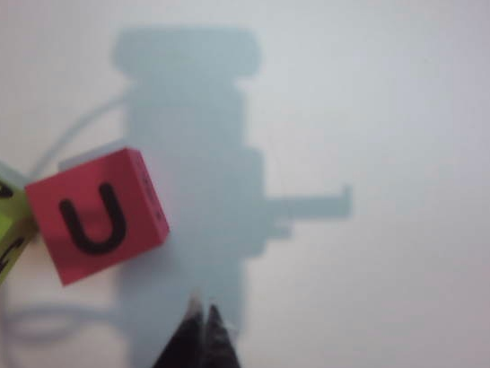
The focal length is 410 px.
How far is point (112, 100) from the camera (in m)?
0.250
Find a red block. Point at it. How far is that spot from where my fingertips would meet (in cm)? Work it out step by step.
Where the fingertips would meet: pixel (204, 314), depth ~ 9.6 cm
Red block: pixel (99, 215), depth ~ 19.6 cm
Forward = object depth - fingertip depth = 19.6 - 9.6 = 10.0 cm
Right of the fingertips ~ -6.0 cm
Down from the fingertips ~ -0.8 cm
Total distance = sqrt(forward**2 + right**2 + down**2) = sqrt(10.0**2 + (-6.0)**2 + (-0.8)**2) = 11.7 cm
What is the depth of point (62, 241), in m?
0.194
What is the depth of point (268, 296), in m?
0.256
